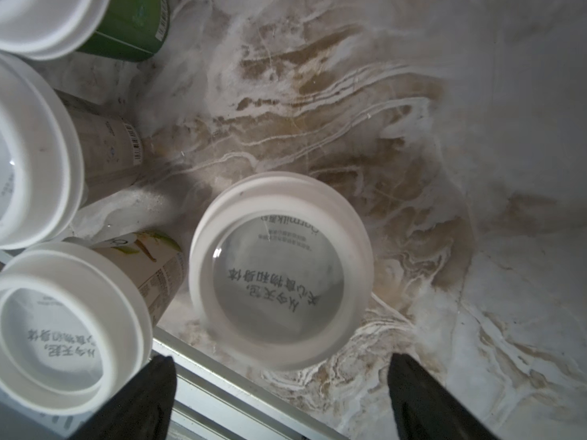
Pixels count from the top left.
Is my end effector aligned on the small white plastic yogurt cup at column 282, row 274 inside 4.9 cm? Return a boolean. True
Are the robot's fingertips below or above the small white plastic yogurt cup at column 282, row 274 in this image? Below
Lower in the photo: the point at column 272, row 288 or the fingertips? The fingertips
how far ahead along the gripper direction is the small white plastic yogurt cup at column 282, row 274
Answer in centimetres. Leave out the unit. 2.1
